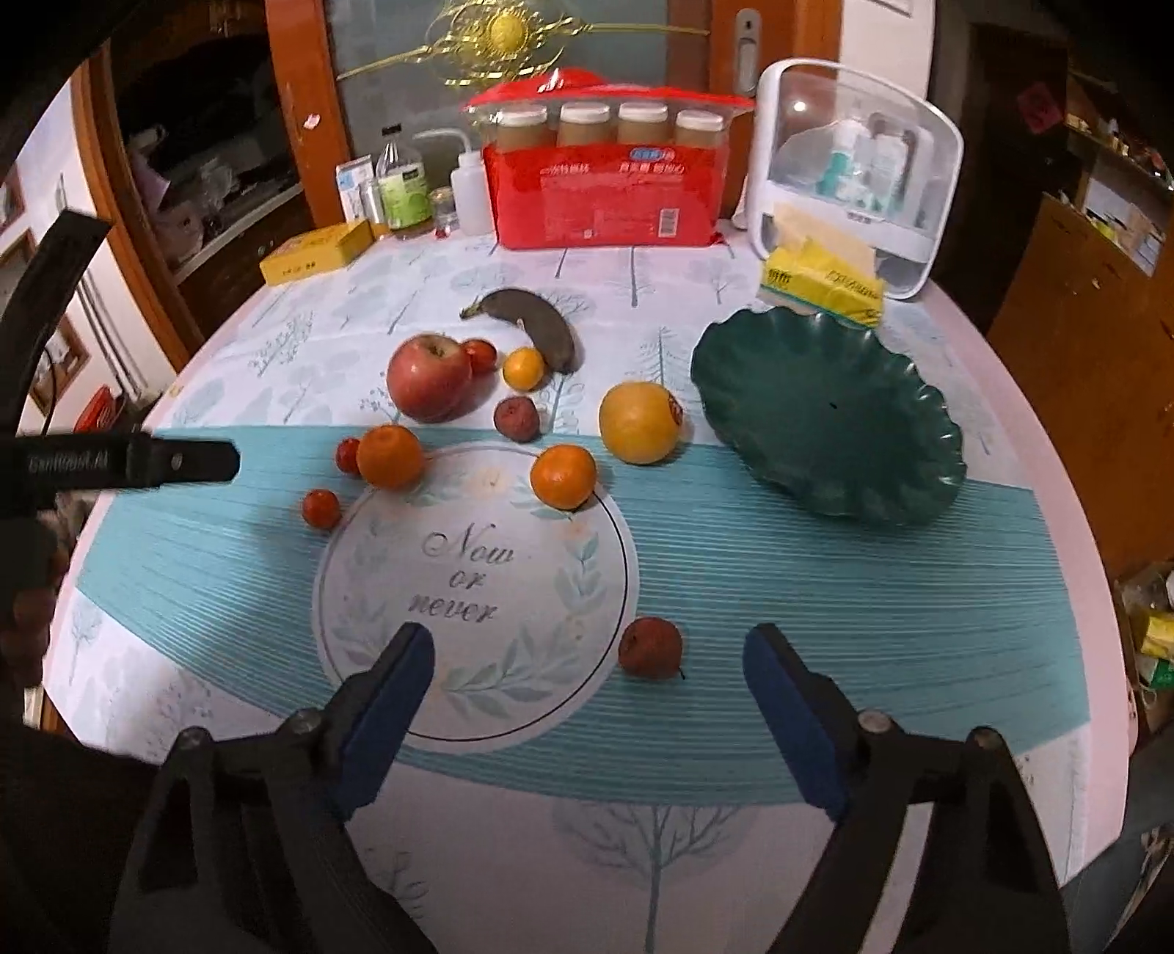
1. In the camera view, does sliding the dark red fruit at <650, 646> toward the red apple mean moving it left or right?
left
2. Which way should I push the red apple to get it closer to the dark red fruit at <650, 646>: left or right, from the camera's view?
right
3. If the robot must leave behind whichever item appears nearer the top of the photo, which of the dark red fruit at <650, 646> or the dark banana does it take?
the dark red fruit
